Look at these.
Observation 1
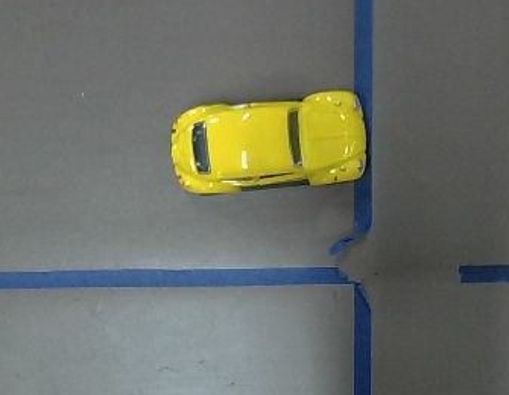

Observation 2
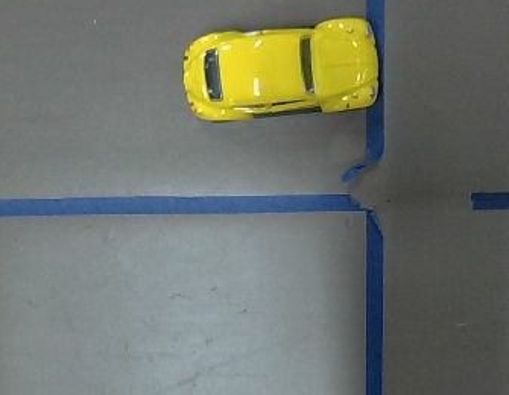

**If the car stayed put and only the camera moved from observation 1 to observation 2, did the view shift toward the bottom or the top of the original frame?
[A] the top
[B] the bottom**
[B]

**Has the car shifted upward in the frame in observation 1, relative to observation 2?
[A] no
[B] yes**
[A]

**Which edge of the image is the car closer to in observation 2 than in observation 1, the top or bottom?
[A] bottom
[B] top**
[B]

